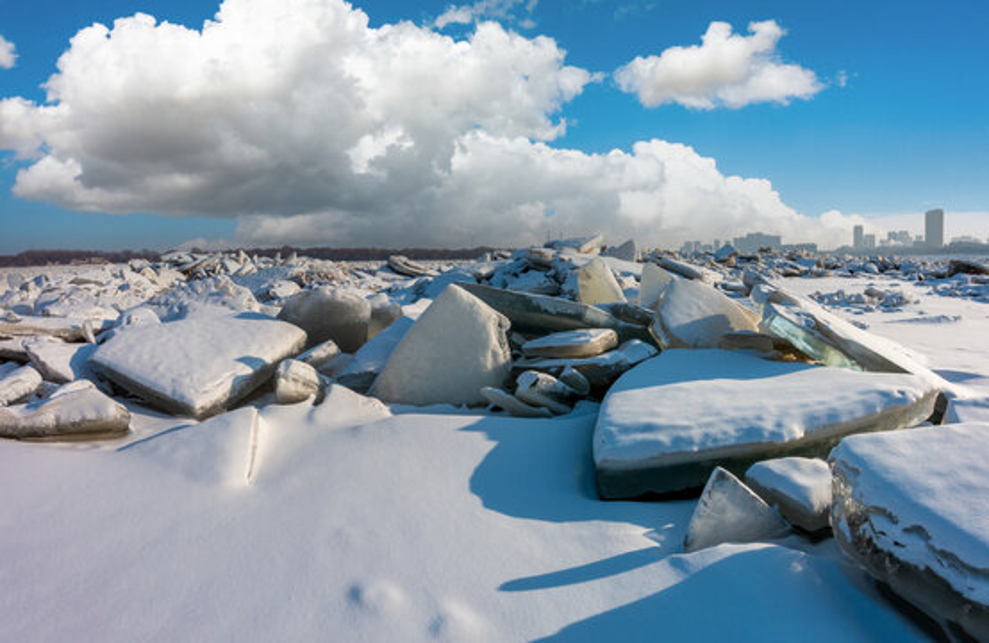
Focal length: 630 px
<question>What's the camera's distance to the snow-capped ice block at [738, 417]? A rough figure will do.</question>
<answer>About 2.6 m</answer>
